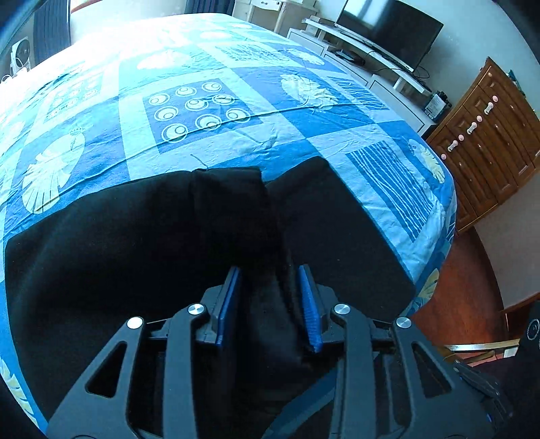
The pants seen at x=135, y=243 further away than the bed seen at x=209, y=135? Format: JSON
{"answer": false}
